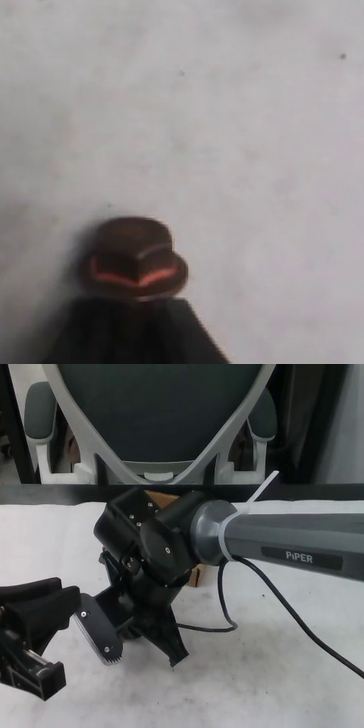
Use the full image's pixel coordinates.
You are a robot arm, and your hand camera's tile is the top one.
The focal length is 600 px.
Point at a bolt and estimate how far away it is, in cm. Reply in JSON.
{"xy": [135, 258], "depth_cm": 10.8}
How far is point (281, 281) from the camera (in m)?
0.141
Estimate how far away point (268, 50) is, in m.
0.124
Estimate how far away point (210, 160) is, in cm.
12.6
